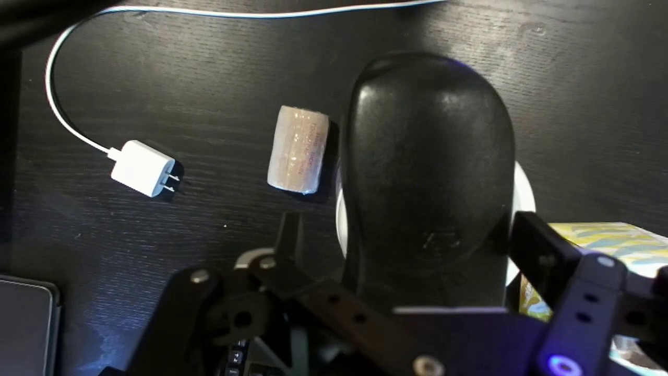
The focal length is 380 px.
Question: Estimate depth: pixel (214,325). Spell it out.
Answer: One hundred seven millimetres

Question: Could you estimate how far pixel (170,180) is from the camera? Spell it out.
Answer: Four hundred six millimetres

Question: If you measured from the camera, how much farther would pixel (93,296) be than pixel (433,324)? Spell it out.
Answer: Three hundred thirty-four millimetres

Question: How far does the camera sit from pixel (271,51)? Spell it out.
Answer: Three hundred eighty-eight millimetres

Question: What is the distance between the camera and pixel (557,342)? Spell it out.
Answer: Seventy-five millimetres

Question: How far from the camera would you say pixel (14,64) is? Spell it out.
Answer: Three hundred eighty-two millimetres

